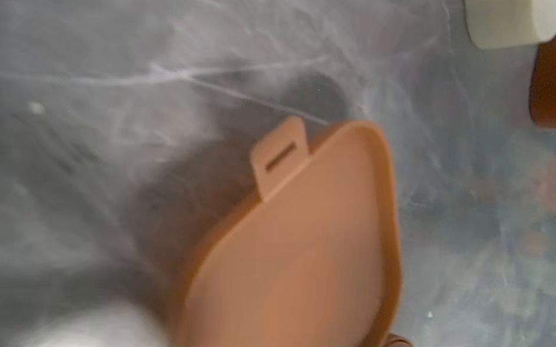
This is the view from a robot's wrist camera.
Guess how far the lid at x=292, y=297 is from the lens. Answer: 15.1 centimeters
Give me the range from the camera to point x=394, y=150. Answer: 21.1 centimeters
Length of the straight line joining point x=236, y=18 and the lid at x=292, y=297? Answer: 9.3 centimeters
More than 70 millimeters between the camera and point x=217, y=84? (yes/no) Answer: yes
